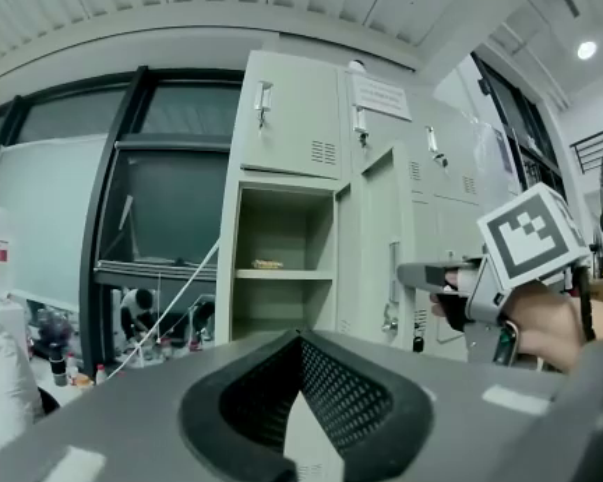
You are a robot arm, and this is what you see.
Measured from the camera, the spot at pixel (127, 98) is 1034 mm away.
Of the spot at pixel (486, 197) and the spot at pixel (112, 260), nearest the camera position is the spot at pixel (486, 197).
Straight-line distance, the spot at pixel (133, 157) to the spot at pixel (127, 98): 447 mm.
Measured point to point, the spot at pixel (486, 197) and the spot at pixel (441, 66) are 1251 mm apart.
